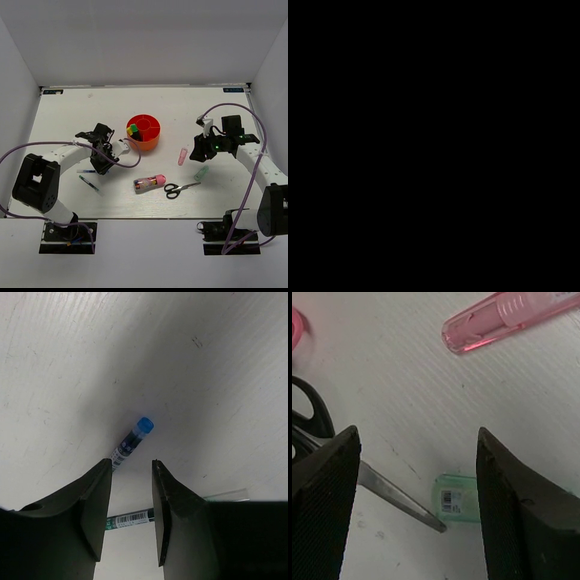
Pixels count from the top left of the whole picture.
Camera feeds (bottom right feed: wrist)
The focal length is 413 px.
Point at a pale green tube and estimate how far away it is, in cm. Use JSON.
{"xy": [457, 500], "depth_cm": 24.3}
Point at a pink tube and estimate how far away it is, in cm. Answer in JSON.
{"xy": [518, 302], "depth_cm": 22.0}
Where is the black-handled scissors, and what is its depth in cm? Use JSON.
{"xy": [292, 416], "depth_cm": 28.2}
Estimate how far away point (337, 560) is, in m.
0.117
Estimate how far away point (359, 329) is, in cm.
26.7
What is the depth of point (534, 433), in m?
0.238
